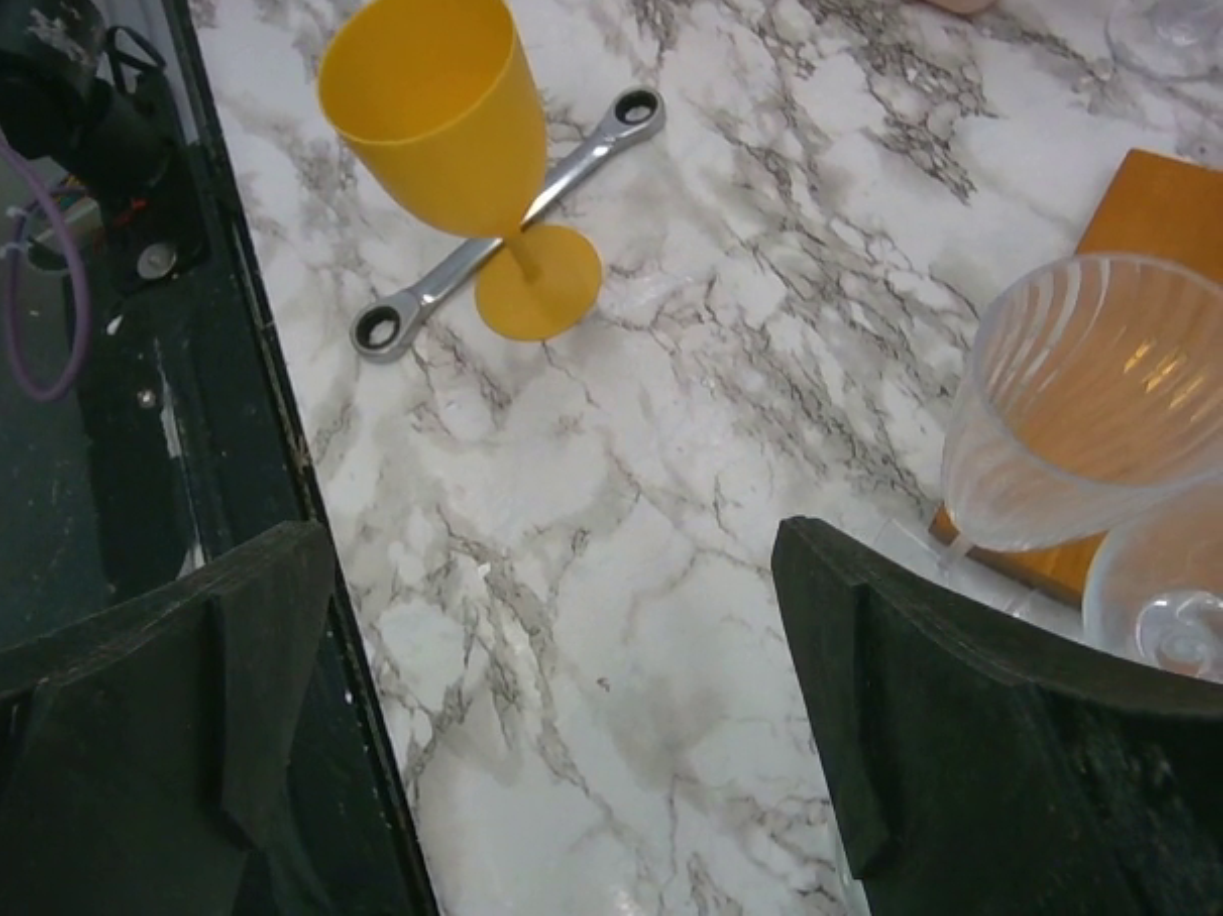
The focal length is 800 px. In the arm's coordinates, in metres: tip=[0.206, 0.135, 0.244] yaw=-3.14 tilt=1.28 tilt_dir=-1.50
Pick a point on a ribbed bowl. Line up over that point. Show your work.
Ribbed bowl: pixel (1090, 392)
Where the gripper would land: (688, 673)
Gap right in the picture ≈ 0.120 m
Gap up in the picture ≈ 0.043 m
Picture right, in the arm's axes = (cos(yaw), sin(yaw)) = (cos(-3.14), sin(-3.14)) = (-1.000, -0.002)
Picture up, in the arm's axes = (-sin(yaw), cos(yaw)) = (0.002, -1.000)
Move = gap right × picture right + gap up × picture up = 0.120 × (-1.000, -0.002) + 0.043 × (0.002, -1.000) = (-0.120, -0.043) m
Target = tip + move = (0.206, 0.135) + (-0.120, -0.043) = (0.086, 0.092) m
Distance to move = √((-0.120)² + (-0.043)²) = 0.127 m
Lined up already (within 0.02 m)? 0.127 ≥ 0.02, so no
